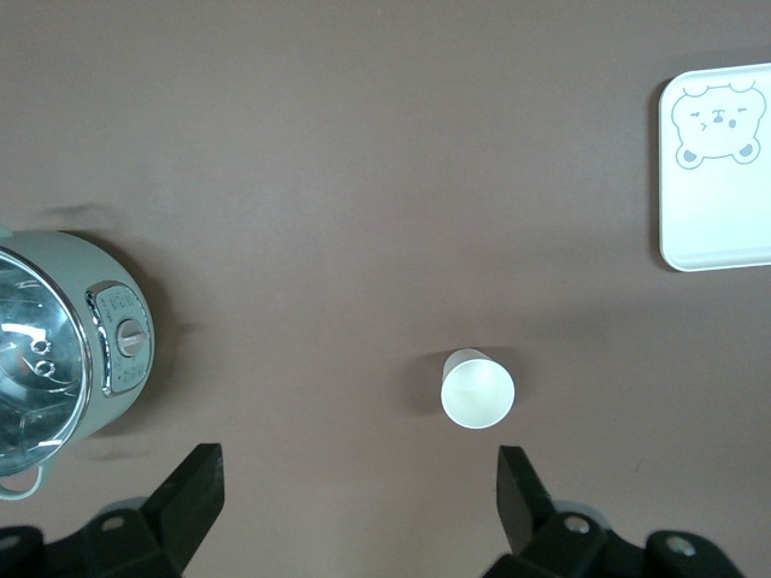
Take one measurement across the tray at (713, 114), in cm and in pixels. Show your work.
Real span ~ 22.1 cm
Edges: (714, 70), (714, 269)
Span in pixels = 269 - 70 = 199 px
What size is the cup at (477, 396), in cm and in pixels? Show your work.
Real span ~ 8.1 cm
Edges: (474, 427), (482, 353)
Span in pixels = sqrt((482 - 474)**2 + (427 - 353)**2) = 74 px
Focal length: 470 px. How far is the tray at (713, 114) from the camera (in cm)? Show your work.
Depth = focal length * real span / span in pixels = 470 * 22.1 / 199 = 52.2 cm
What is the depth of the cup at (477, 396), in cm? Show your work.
Depth = focal length * real span / span in pixels = 470 * 8.1 / 74 = 51.4 cm
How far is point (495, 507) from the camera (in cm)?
59.8
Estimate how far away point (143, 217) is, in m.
0.555
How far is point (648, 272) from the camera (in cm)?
54.9
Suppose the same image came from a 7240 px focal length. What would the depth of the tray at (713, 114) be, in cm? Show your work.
Depth = focal length * real span / span in pixels = 7240 * 22.1 / 199 = 804.0 cm
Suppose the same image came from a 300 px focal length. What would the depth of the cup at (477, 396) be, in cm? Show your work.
Depth = focal length * real span / span in pixels = 300 * 8.1 / 74 = 32.8 cm
